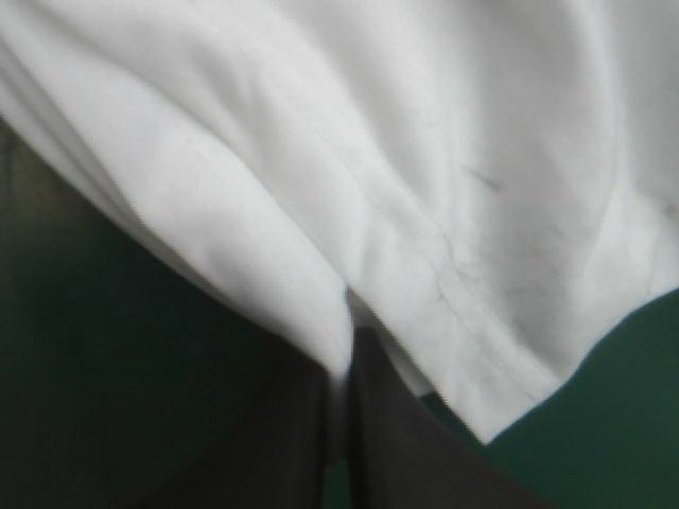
Q1. For point <672, 365> and point <76, 227>, whose distance to the camera is larger?
A1. Point <672, 365>, by depth.

Q2. What's the range from the camera to point <394, 468> (cm)?
A2. I'd estimate 6.7 centimetres.

Q3. Say the depth of point <377, 118>. I need it in cm.
A3. Looks like 11.0 centimetres.

Q4. What is the depth value of point <632, 372> (cm)?
A4. 13.8 centimetres from the camera.

Q5. What depth does the camera see point <408, 452> at (cm)?
A5. Close to 7.1 centimetres.

Q6. Estimate, in the real 3D scene, the distance from point <632, 372> to point <76, 227>. I need it in cm.
A6. That's roughly 13.8 centimetres.

Q7. Does point <278, 98> lie beyond 7 centimetres of the camera? Reply YES or NO.
A7. YES

